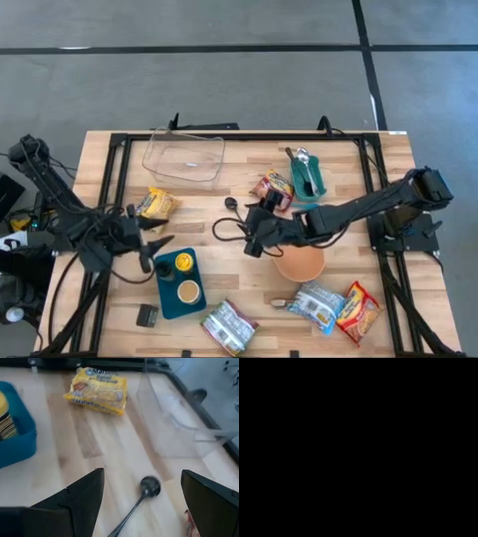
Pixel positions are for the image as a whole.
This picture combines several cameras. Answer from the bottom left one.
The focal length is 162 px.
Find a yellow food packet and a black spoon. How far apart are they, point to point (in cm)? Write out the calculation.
Yellow food packet: at (96, 390), depth ~ 35.9 cm
Black spoon: at (146, 488), depth ~ 28.7 cm
Offset in the image plane ~ 22.6 cm
Depth offset = 35.9 - 28.7 = 7.2 cm
Straight-line distance = sqrt(offset in the image plane**2 + depth offset**2) = sqrt(22.6**2 + 7.2**2) = 23.7 cm
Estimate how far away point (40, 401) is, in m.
0.354
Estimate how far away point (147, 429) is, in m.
0.387
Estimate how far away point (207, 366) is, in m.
3.356
